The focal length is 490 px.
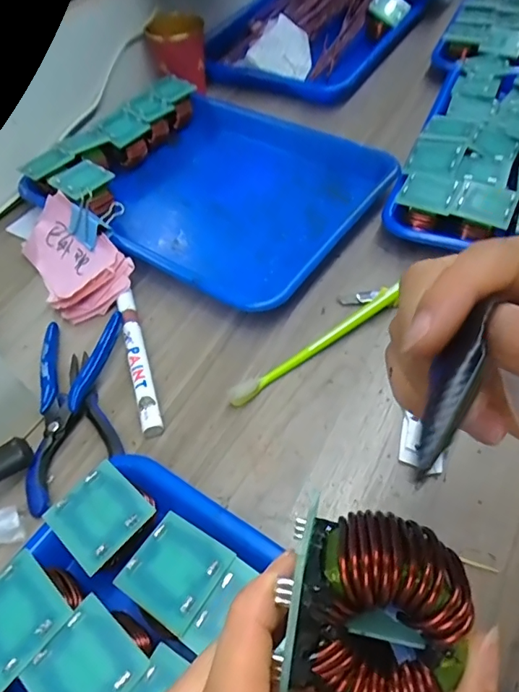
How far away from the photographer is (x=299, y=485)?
0.319 m

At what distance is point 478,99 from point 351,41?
12.03 inches

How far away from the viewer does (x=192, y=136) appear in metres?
0.597

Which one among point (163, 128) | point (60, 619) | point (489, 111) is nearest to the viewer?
point (60, 619)

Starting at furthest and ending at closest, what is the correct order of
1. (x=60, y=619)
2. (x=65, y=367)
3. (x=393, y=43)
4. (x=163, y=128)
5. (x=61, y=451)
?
(x=393, y=43), (x=163, y=128), (x=65, y=367), (x=61, y=451), (x=60, y=619)

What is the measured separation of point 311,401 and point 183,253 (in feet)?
0.655

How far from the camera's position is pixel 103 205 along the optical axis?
1.563 feet

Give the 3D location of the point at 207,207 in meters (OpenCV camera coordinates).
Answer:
(-0.058, -0.152, 0.535)

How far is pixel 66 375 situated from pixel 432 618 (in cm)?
32.9

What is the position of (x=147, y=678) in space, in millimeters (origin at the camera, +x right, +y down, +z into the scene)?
(-51, 151, 221)

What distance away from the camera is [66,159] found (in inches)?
19.49

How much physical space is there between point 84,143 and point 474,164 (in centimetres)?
39.0

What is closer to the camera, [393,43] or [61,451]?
[61,451]

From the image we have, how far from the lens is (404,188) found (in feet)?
1.403

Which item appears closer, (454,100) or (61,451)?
(61,451)

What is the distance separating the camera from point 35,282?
45.6 cm

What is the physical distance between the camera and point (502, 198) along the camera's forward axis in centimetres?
41.3

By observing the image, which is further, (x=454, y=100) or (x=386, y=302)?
(x=454, y=100)

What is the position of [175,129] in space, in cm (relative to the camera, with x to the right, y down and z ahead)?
(-10.4, -26.7, 60.0)

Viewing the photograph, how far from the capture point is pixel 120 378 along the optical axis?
378 millimetres

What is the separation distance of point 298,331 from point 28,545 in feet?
0.802

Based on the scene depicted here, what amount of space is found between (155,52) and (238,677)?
69.1cm

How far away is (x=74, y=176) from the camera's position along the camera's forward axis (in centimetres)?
47.3
